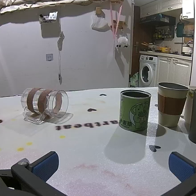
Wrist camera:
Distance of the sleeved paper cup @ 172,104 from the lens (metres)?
0.381 metres
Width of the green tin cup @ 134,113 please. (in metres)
0.069 metres
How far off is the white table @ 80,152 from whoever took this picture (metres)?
0.301 metres
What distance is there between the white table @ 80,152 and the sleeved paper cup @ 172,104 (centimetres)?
23.6 centimetres
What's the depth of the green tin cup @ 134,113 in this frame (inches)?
14.6 inches
